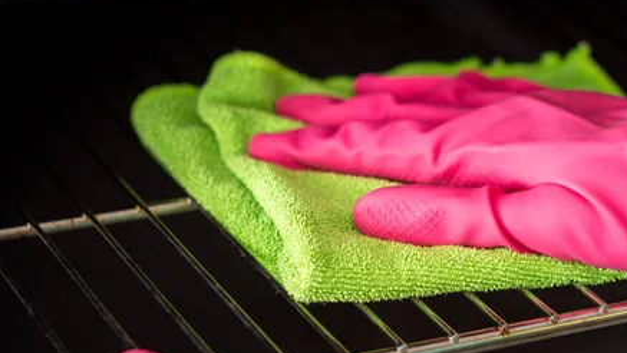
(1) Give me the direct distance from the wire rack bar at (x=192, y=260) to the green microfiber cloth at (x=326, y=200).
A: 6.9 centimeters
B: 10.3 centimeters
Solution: A: 6.9 centimeters
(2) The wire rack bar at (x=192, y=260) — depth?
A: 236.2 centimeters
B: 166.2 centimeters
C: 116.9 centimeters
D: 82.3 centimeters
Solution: D: 82.3 centimeters
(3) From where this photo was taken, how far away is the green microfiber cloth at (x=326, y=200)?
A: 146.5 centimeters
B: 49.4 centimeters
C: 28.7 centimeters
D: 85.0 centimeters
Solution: D: 85.0 centimeters
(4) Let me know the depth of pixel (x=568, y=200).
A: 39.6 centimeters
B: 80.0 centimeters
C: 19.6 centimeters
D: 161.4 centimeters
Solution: B: 80.0 centimeters
